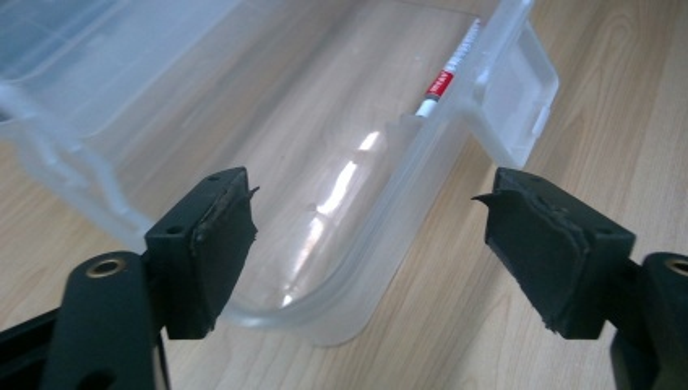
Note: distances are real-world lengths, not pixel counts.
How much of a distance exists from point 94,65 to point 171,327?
0.407 m

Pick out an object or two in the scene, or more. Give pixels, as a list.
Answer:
- thin white-and-red stick (445,77)

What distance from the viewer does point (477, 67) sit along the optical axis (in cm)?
15.2

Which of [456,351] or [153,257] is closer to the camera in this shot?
[153,257]

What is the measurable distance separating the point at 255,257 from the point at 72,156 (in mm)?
211

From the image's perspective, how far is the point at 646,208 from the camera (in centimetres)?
20.7

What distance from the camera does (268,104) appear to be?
300 millimetres

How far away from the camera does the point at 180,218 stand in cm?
7.1

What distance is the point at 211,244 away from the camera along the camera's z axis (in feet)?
0.238

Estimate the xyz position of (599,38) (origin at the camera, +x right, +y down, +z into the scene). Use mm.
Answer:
(204, -125, 279)

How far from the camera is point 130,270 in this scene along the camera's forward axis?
6.4cm

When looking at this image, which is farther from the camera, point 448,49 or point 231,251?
point 448,49

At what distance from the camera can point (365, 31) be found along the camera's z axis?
32.8cm

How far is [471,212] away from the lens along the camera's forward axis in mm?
223

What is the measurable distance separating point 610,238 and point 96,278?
0.091 m

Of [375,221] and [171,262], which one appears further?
[375,221]

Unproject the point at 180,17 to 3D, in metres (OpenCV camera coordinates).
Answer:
(-0.182, -0.199, 0.390)

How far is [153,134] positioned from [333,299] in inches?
8.61
